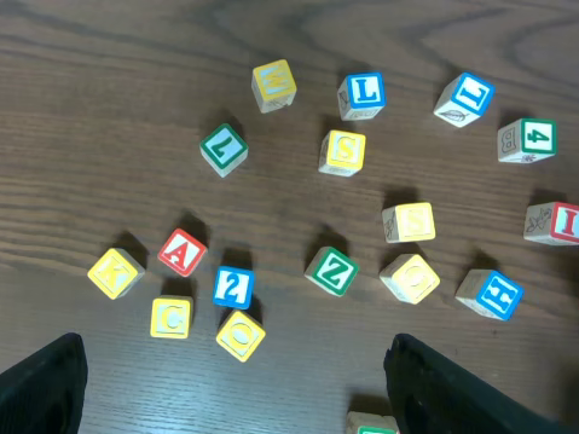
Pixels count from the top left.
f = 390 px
2.1 in of clearance, enough for the yellow-faced cube at <242, 333>?
A) No
B) Yes
B) Yes

I'm wondering whether the green-edged cube at <223, 146> is less wide than 0.7 in.
A) Yes
B) No
B) No

Calculate the distance from the green-edged cube at <223, 146> to the yellow-faced cube at <242, 333>.
A) 3 in
B) 6 in
B) 6 in

